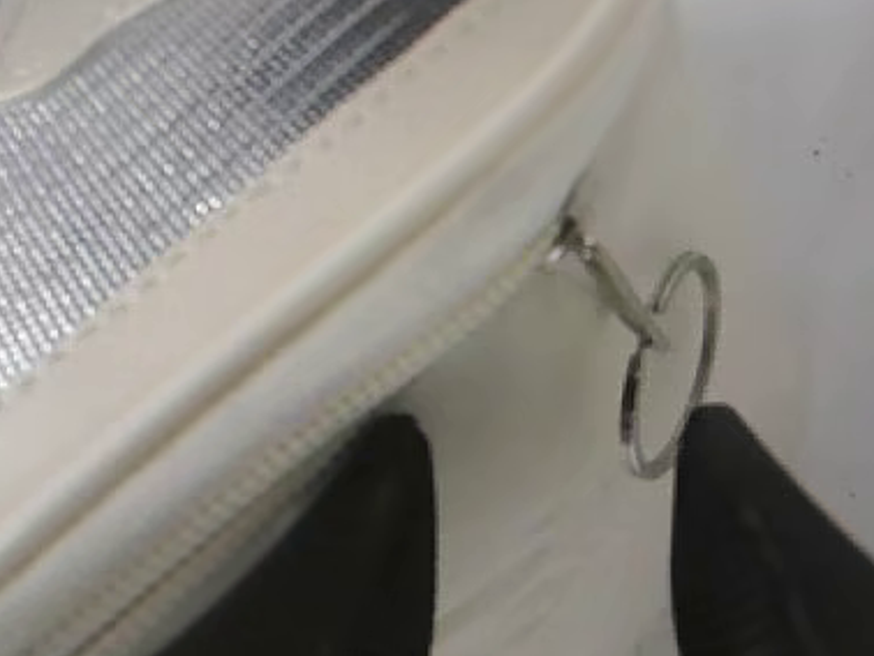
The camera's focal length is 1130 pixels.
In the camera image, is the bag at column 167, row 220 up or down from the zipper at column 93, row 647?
up
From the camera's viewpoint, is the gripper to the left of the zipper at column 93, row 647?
no
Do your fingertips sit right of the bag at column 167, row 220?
yes
